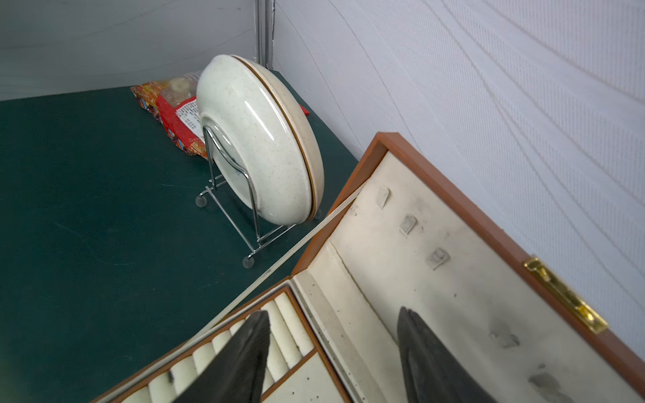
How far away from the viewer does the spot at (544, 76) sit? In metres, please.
It's roughly 0.231 metres from the lens.
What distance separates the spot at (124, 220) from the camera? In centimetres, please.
Roughly 29.8 centimetres from the viewpoint.
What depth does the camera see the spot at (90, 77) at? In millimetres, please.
I'd say 424 millimetres.
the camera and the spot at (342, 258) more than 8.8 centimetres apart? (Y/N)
Y.
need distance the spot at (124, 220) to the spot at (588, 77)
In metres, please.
Roughly 0.537 metres in a straight line.
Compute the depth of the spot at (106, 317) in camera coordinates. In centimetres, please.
Roughly 23.6 centimetres.
